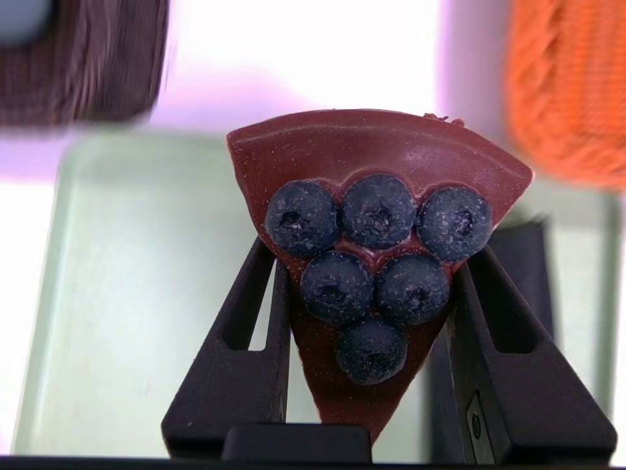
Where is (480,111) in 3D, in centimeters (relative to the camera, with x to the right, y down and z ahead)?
(11.3, -8.3, 28.0)

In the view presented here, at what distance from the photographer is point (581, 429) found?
0.061 metres

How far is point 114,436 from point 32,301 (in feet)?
0.396

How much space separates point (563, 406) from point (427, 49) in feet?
0.925

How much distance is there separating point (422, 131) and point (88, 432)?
32.6 centimetres

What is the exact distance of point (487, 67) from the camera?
0.283m

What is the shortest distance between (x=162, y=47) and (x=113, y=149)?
88 millimetres

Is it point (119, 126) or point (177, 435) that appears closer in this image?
point (177, 435)

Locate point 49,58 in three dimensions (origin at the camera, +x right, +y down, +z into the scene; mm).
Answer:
(-210, -141, 342)

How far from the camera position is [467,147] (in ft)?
0.278

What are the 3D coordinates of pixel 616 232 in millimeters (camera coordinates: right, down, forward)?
(188, -1, 255)

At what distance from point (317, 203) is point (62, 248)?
30.8cm

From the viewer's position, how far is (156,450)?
0.291 metres

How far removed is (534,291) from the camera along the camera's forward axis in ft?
0.739

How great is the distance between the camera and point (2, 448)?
0.315 metres

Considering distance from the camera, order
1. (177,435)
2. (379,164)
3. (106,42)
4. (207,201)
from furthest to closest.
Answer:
1. (106,42)
2. (207,201)
3. (379,164)
4. (177,435)

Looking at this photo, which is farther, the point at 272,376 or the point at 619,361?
the point at 619,361

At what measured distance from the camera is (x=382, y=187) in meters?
0.083

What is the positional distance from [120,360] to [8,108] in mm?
219

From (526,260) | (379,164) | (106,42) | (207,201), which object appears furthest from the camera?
(106,42)

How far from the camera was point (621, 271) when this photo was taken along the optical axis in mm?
253

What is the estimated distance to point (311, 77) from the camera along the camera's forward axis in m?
0.310

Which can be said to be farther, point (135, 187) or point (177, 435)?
point (135, 187)
